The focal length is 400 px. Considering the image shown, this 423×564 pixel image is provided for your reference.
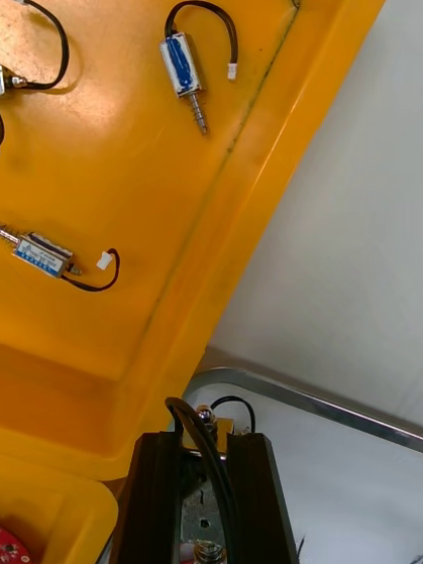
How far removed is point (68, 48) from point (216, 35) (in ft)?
0.274

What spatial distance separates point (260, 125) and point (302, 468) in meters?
0.263

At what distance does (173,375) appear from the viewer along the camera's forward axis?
0.208m

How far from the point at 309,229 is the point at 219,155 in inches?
3.06

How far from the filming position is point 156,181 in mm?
239

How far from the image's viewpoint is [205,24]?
0.215 meters

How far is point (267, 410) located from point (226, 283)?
14.5 cm

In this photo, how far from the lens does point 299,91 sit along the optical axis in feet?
0.559

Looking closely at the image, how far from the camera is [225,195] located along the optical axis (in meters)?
0.217

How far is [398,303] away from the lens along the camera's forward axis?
0.294 meters

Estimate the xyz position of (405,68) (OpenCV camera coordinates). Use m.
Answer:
(0.122, -0.134, 0.241)

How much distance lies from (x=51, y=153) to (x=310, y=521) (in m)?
0.346

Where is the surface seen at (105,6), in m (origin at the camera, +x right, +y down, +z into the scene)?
(-0.058, -0.150, 0.205)

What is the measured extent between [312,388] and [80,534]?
0.180 metres

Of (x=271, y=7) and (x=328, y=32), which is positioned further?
(x=271, y=7)

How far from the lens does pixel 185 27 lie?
0.703ft

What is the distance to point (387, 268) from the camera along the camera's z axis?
0.283 m

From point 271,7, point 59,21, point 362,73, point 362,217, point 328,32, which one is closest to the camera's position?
point 328,32

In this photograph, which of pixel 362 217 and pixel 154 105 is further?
pixel 362 217

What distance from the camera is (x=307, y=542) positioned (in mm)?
348

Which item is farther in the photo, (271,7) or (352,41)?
(271,7)

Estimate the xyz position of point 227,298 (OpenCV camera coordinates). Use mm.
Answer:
(8, 8, 198)

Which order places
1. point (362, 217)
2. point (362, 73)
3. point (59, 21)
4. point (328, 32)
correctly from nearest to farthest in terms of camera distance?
point (328, 32), point (59, 21), point (362, 73), point (362, 217)
